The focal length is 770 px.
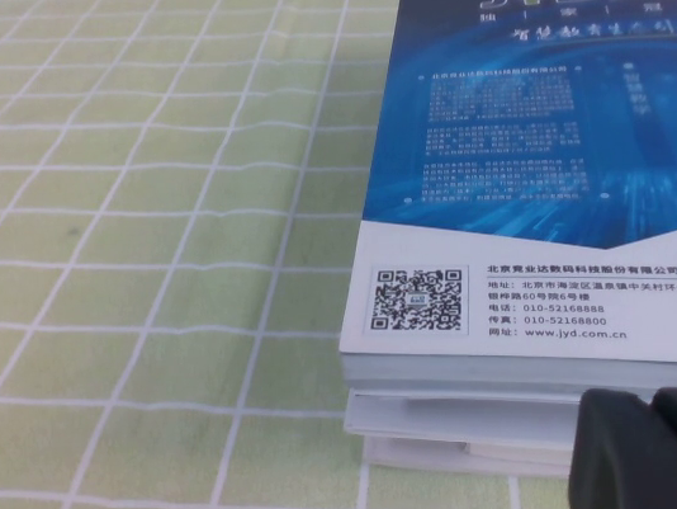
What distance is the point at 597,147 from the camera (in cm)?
28.5

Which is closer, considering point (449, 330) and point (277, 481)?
point (449, 330)

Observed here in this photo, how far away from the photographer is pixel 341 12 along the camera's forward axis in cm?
54.1

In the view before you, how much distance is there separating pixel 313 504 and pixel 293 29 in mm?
364

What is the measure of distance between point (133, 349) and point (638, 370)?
190mm

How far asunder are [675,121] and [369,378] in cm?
15.8

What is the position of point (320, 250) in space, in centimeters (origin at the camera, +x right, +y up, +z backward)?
(-0.8, 0.2, -34.3)

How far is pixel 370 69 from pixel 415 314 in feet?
0.899

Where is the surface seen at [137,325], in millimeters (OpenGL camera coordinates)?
(-83, -29, -317)

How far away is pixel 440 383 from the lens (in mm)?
228

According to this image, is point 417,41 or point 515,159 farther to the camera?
point 417,41

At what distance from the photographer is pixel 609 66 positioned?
12.91 inches

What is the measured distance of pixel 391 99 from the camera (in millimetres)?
331

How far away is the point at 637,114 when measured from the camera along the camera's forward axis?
0.978 ft

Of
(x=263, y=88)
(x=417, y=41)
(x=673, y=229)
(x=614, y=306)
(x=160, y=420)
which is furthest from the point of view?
(x=263, y=88)

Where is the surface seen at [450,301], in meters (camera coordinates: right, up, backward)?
(0.034, -0.014, -0.234)

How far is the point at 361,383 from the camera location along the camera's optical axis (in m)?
0.232

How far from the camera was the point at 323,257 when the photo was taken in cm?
34.0

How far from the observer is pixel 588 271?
0.776 ft

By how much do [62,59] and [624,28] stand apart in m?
0.355

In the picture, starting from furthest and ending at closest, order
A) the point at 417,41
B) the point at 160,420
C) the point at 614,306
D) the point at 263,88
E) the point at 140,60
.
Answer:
1. the point at 140,60
2. the point at 263,88
3. the point at 417,41
4. the point at 160,420
5. the point at 614,306

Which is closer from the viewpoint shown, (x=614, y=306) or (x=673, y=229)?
(x=614, y=306)

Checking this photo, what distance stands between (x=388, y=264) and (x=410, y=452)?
0.208 feet
